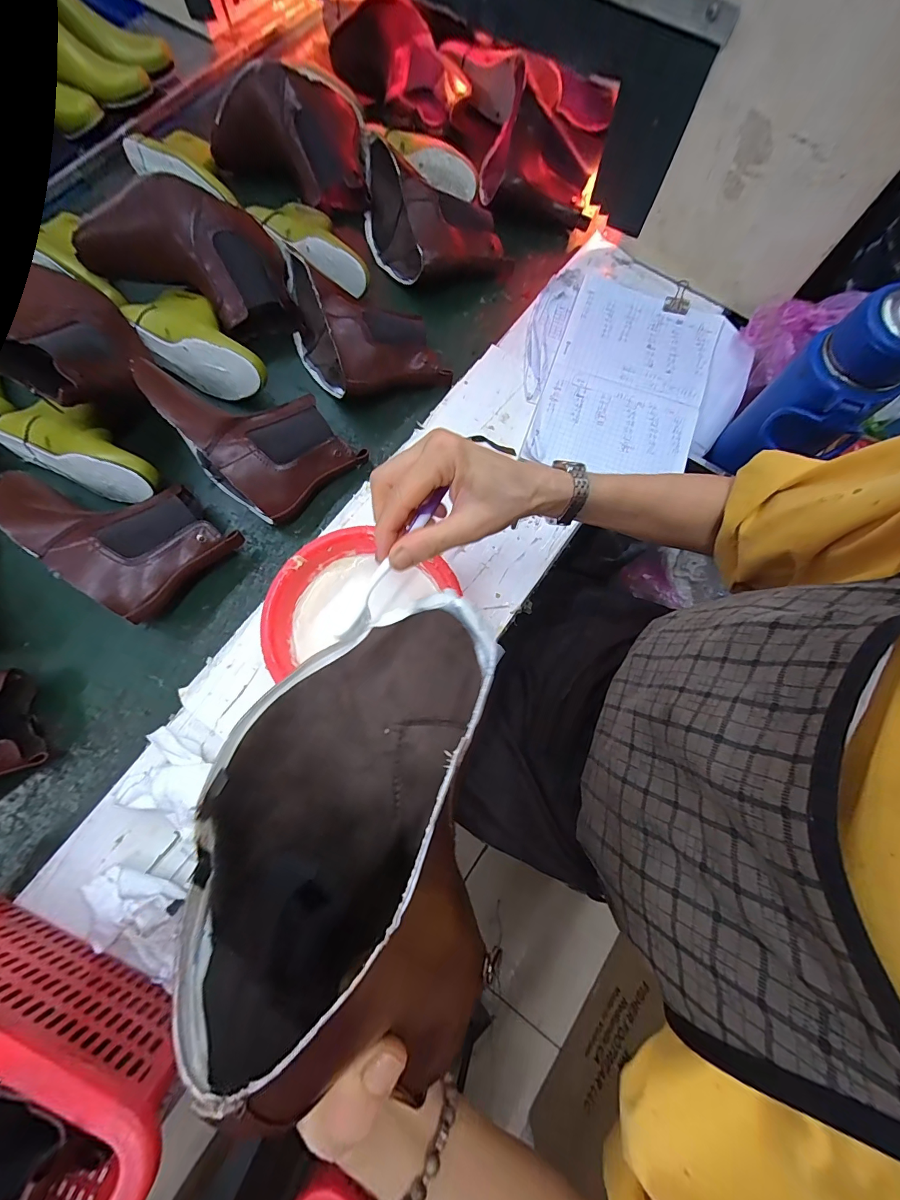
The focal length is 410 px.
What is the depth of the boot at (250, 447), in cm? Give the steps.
Edge pixels: (137, 359), (298, 516)
Actual size ≈ 28.1 cm
Size in pixels = √((298 - 137)² + (516 - 359)²) = 225 px
Depth = focal length · actual size / size in pixels = 410 · 28.1 / 225 = 51.2 cm
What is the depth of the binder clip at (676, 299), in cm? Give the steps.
Edge pixels: (678, 282), (678, 314)
Actual size ≈ 4.6 cm
Size in pixels = 314 - 282 = 32 px
Depth = focal length · actual size / size in pixels = 410 · 4.6 / 32 = 58.9 cm
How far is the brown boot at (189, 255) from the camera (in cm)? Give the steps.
Edge pixels: (81, 220), (296, 316)
Actual size ≈ 31.4 cm
Size in pixels = √((296 - 81)² + (316 - 220)²) = 235 px
Depth = focal length · actual size / size in pixels = 410 · 31.4 / 235 = 54.8 cm
